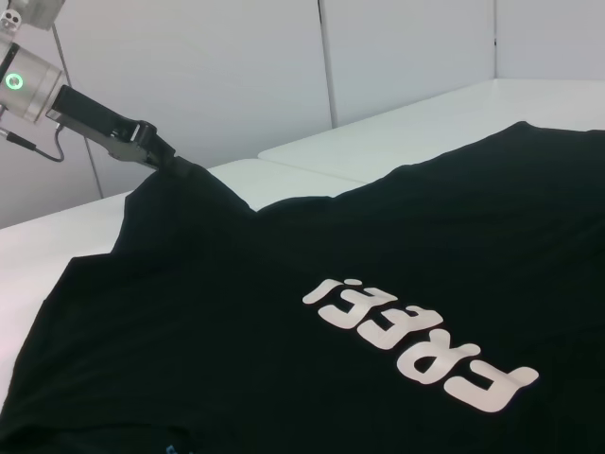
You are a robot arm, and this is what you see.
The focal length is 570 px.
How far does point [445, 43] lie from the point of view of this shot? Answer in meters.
1.101 m
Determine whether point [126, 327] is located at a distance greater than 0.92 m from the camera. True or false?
false
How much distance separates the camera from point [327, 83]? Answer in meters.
0.998 m
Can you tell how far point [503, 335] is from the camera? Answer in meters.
0.351 m
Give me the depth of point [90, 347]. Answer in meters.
0.405 m
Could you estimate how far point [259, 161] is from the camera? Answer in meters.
0.848 m
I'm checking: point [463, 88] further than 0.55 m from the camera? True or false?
true
